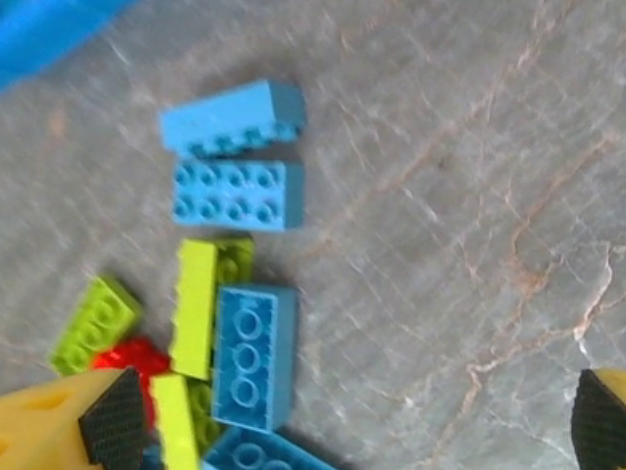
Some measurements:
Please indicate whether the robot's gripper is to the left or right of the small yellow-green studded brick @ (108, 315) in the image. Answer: right
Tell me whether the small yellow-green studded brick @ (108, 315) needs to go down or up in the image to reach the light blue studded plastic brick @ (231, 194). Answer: up
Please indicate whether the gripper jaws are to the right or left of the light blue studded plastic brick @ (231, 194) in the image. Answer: right
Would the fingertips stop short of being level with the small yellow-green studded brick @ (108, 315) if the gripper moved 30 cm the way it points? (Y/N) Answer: N
